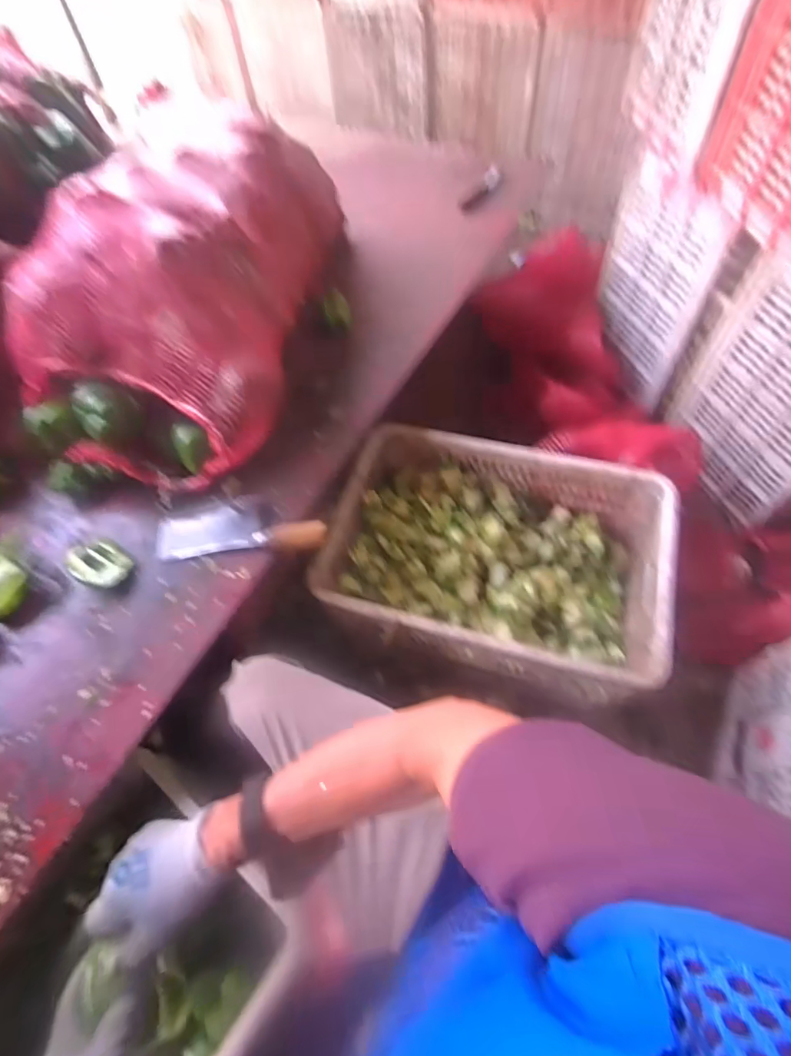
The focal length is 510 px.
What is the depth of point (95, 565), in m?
0.721
